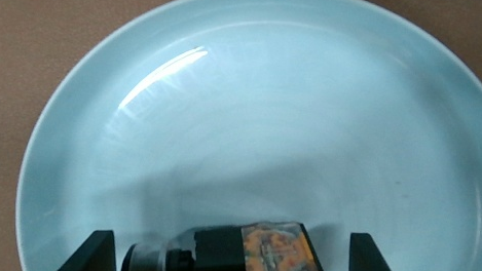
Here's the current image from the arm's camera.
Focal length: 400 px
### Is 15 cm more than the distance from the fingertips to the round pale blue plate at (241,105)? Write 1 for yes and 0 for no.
1

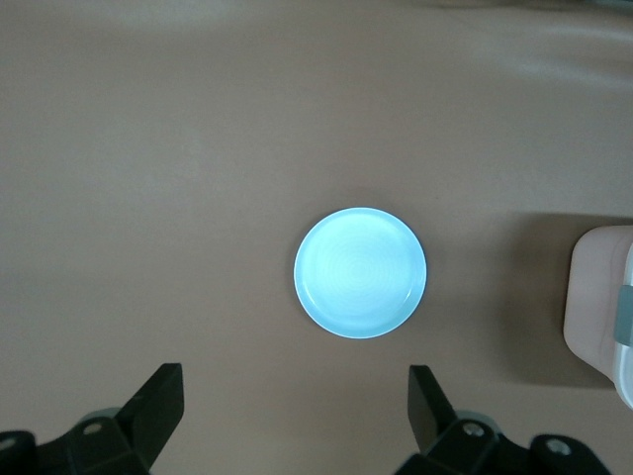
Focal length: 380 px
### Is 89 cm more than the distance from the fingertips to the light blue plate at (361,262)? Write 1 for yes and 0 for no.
1

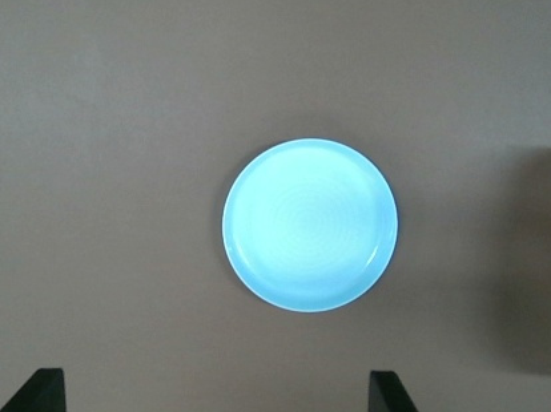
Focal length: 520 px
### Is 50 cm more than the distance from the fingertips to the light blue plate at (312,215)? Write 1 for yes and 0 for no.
1

